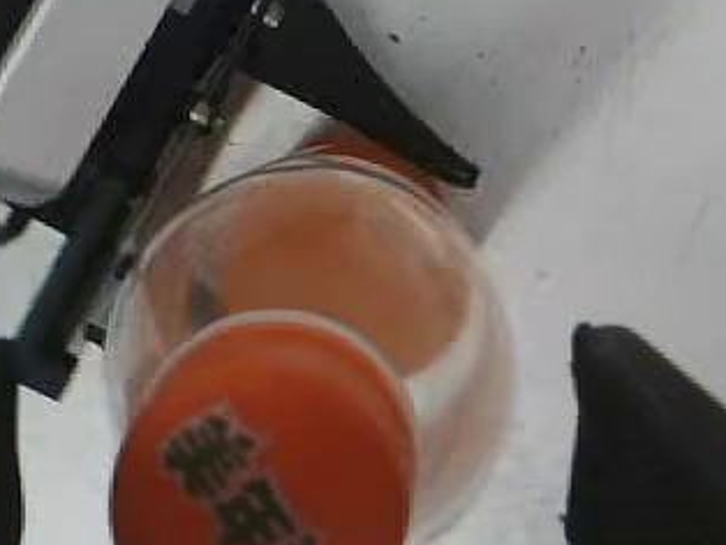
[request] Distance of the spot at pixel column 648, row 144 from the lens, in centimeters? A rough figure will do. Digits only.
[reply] 33
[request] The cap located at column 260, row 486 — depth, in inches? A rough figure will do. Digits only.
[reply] 4
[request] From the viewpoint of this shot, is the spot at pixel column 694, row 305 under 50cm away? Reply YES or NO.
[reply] YES.
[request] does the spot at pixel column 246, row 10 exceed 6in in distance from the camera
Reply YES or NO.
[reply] YES.
